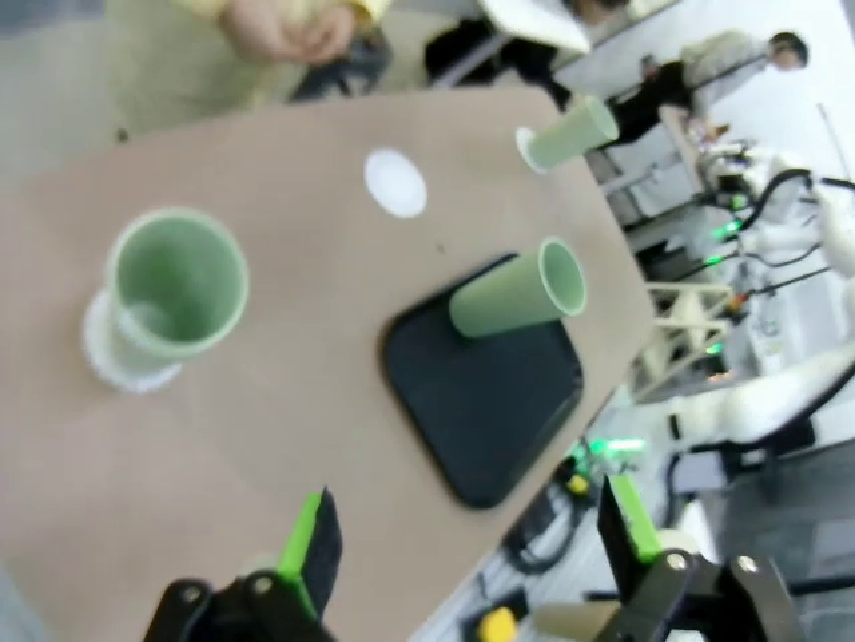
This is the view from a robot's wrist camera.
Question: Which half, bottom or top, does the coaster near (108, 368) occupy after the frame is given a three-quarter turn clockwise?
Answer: bottom

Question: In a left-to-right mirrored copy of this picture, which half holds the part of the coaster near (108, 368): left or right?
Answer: right

